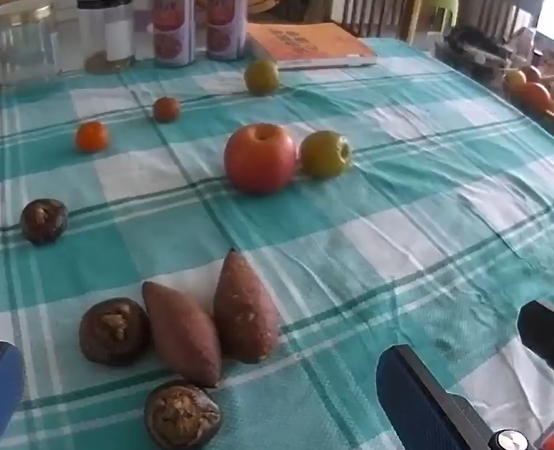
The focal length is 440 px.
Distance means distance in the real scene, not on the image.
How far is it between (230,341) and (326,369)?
67mm

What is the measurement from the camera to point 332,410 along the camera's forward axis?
0.808ft

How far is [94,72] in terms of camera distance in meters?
0.57

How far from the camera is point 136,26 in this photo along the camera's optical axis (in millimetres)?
562

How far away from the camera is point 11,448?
0.19 m

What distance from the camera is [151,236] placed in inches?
13.26

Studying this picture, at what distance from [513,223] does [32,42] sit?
625 mm

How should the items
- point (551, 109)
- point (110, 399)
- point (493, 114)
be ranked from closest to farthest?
point (110, 399)
point (493, 114)
point (551, 109)

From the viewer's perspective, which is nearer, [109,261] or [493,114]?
[109,261]

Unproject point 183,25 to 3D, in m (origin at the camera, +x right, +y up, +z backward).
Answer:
(-0.123, 0.283, -0.564)

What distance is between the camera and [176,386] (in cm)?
22.1

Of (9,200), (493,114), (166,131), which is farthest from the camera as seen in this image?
(493,114)

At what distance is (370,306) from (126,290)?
176mm

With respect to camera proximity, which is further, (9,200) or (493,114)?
(493,114)

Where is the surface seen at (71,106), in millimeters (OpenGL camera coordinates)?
(-250, 149, -484)

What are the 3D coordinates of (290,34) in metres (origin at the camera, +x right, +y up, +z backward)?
(0.032, 0.319, -0.690)

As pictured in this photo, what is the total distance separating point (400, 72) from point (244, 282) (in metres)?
0.57

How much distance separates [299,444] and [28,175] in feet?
1.12

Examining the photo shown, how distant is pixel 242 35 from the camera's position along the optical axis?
625 mm

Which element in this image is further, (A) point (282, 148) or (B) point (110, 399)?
(A) point (282, 148)

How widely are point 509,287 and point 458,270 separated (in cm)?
5.3

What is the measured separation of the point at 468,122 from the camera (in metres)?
0.59

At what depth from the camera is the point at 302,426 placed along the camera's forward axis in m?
0.24
